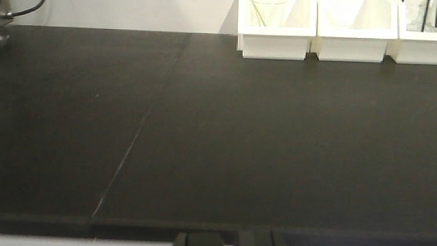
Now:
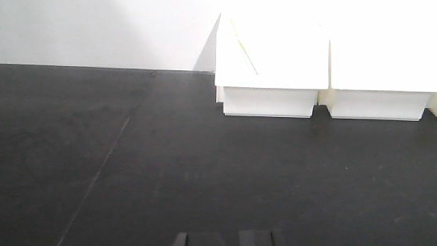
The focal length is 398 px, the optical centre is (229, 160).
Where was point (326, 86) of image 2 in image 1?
[314, 34]
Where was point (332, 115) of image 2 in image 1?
[319, 58]
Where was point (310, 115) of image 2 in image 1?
[303, 58]
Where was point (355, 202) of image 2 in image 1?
[326, 97]
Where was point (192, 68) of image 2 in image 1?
[217, 31]
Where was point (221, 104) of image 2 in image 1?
[240, 51]
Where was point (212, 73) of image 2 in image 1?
[232, 34]
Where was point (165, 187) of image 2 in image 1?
[207, 88]
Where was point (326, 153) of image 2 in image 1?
[312, 76]
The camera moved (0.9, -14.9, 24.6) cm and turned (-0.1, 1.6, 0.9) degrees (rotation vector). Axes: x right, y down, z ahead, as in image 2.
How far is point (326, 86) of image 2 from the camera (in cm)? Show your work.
Match in image 1: (314, 34)
Lens distortion: small
Corrected for the turn = (314, 34) rotated by (0.1, -1.6, -0.9) degrees = (301, 33)
Parallax in y = 33 − 86 = -53 px
Pixels from centre = 33 − 160 = -127 px
Depth = (focal length × move down − pixels from centre × move ahead) / parallax = (398 × (-14.9) − (-127) × 24.6) / (-53) = (-5930.2 − (-3124.2)) / (-53) = -2806 / (-53) = 52.9 cm
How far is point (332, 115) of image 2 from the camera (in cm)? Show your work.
Match in image 1: (319, 58)
Lens distortion: small
Corrected for the turn = (319, 58) rotated by (0.1, -1.6, -0.9) degrees = (306, 57)
Parallax in y = 57 − 115 = -58 px
Pixels from centre = 57 − 160 = -103 px
Depth = (focal length × move down − pixels from centre × move ahead) / parallax = (398 × (-14.9) − (-103) × 24.6) / (-58) = (-5930.2 − (-2533.8)) / (-58) = -3396.4 / (-58) = 58.6 cm
